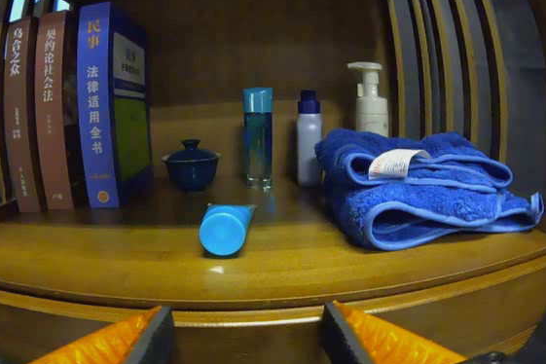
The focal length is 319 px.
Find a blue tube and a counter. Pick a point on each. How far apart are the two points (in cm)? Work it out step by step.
Blue tube: pixel (227, 229), depth ≈ 20.6 cm
Counter: pixel (84, 260), depth ≈ 20.2 cm
Difference in the image plane ≈ 10.8 cm
Depth difference = 20.6 - 20.2 = 0.4 cm
Total distance = sqrt(difference in the image plane^2 + depth difference^2) = sqrt(10.8^2 + 0.4^2) = 10.8 cm
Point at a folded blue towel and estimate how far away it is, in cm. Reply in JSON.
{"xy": [429, 195], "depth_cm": 20.0}
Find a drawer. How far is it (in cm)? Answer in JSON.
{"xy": [239, 352], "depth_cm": 13.9}
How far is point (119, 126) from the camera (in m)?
0.35
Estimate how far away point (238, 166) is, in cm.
50.3
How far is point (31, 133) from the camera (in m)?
0.30
